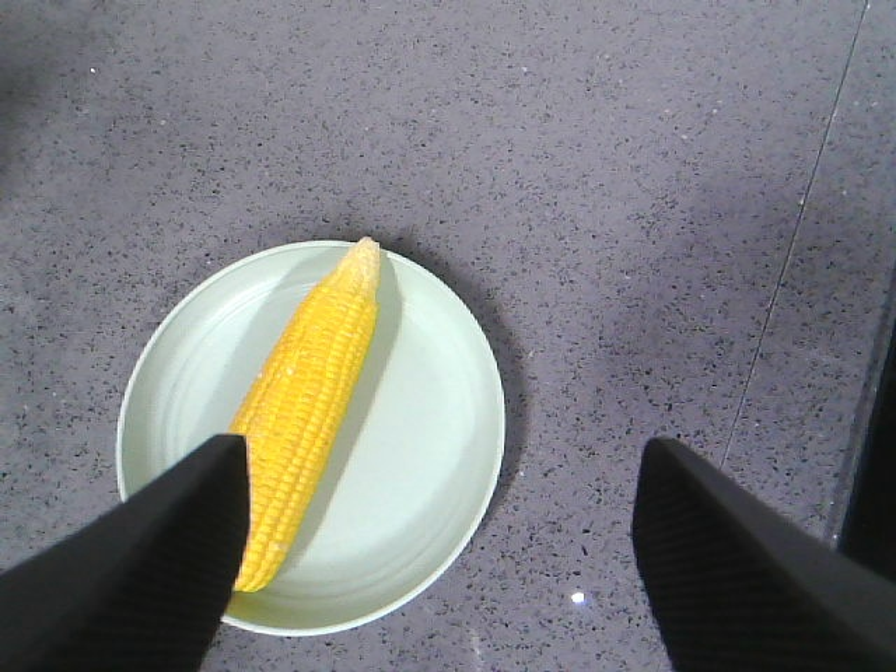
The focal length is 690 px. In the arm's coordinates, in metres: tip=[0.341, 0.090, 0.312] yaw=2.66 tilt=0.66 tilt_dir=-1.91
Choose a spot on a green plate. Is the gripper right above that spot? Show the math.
Green plate: at (402, 496)
Where the gripper would land: (489, 506)
Offset right in the image: about -0.043 m
Offset up in the image: about 0.005 m
Image right, in the arm's axes = (cos(yaw), sin(yaw)) = (cos(2.66), sin(2.66)) = (-0.886, 0.463)
Image up, in the arm's axes = (-sin(yaw), cos(yaw)) = (-0.463, -0.886)
Move = offset right * image right + offset up * image up = -0.043 * (-0.886, 0.463) + 0.005 * (-0.463, -0.886) = (0.036, -0.024) m
New position = tip + move = (0.341, 0.090) + (0.036, -0.024) = (0.377, 0.066) m
Distance to move = sqrt(0.036^2 + (-0.024)^2) = 0.043 m
Lined up (within 0.02 m)? 0.043 >= 0.02, so no
